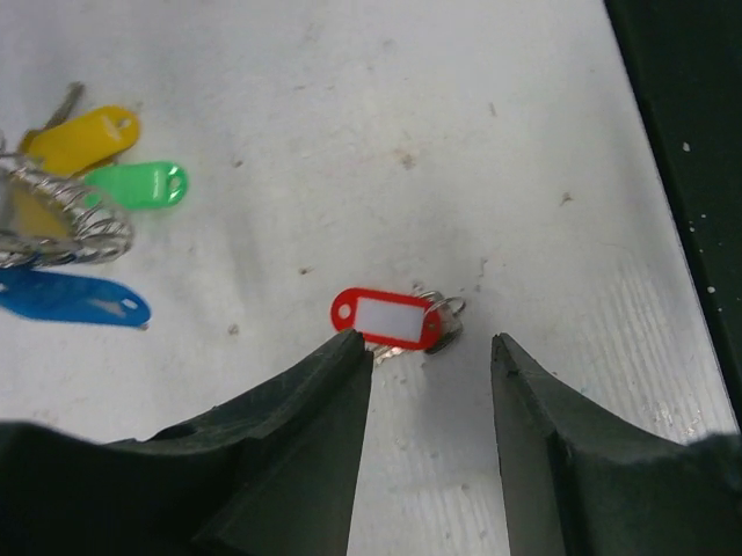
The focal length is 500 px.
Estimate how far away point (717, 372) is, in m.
0.19
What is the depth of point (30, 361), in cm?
24.4
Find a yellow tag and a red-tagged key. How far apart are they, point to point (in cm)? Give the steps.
Yellow tag: at (68, 147), depth ≈ 23.2 cm
Red-tagged key: at (386, 315), depth ≈ 21.3 cm
Offset across the image ≈ 17.0 cm
Depth offset = 23.2 - 21.3 = 1.9 cm
Total distance = √(offset across the image² + depth offset²) = √(17.0² + 1.9²) = 17.1 cm
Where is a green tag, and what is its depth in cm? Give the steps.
Position in the image: (144, 185)
Opposite edges: (134, 164), (138, 208)
Span in the image = √((138 - 134)² + (208 - 164)²) = 44 px
Actual span ≈ 2.1 cm
Distance from the camera = focal length × actual span / span in the image = 500 × 2.1 / 44 = 23.9 cm
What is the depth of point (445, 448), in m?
0.21
